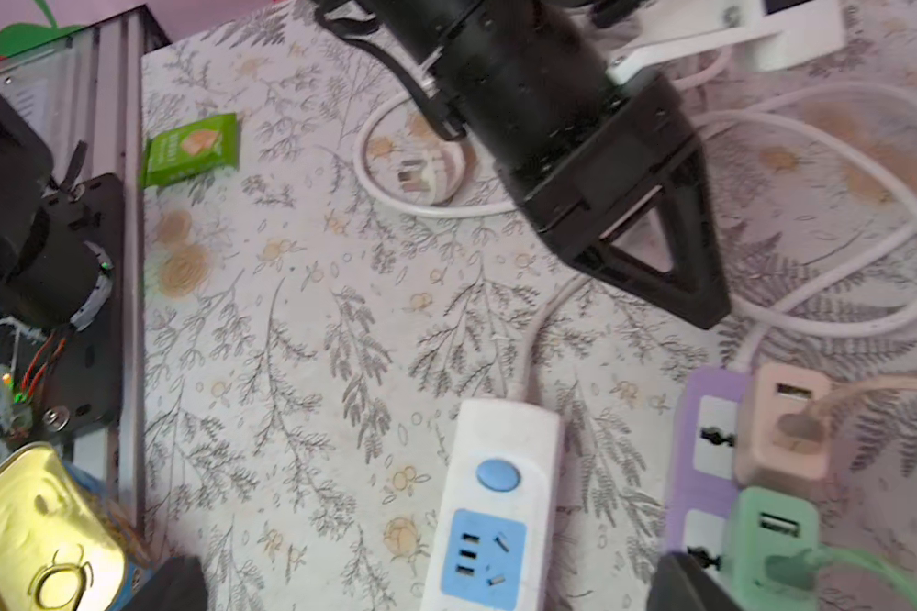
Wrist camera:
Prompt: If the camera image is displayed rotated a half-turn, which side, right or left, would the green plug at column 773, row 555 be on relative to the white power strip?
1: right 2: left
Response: 2

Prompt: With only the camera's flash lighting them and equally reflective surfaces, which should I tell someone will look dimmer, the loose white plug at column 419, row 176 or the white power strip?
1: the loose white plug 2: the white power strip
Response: 1

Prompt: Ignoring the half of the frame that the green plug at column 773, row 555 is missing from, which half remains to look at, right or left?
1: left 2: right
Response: 2

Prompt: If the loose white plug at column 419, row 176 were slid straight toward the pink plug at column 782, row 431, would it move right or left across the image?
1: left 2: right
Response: 2

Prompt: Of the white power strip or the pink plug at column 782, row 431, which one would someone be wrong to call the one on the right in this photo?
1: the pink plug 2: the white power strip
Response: 2

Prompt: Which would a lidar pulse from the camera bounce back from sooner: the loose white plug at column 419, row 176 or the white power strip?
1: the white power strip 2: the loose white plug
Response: 1

